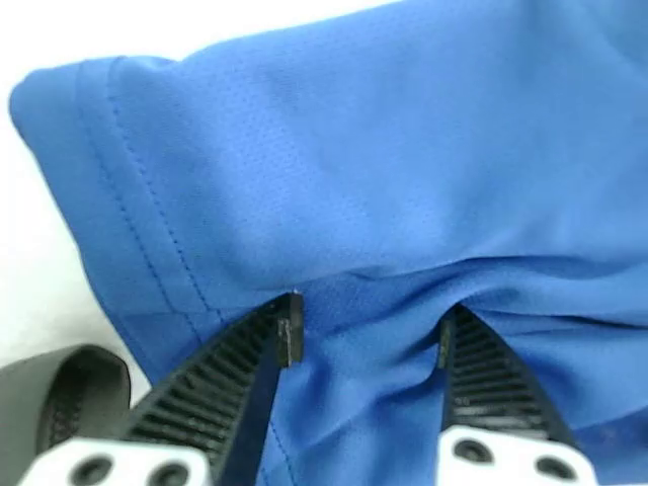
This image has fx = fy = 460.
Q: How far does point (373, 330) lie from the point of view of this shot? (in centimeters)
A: approx. 11.2 cm
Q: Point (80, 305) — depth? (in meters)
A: approx. 0.121 m
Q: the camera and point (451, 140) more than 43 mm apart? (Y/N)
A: Y
